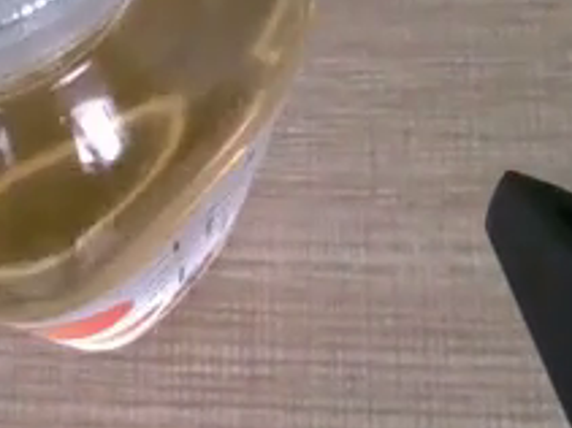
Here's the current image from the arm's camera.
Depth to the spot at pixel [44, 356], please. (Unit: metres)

~0.208 meters

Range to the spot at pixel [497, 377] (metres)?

~0.220 meters

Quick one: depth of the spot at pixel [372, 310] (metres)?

~0.220 meters

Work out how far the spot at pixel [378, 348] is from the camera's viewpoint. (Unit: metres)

~0.218 meters

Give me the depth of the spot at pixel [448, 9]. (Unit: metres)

~0.238 meters

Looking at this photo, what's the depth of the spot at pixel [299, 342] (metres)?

~0.216 meters

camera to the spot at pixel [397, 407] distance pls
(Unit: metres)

~0.216 meters

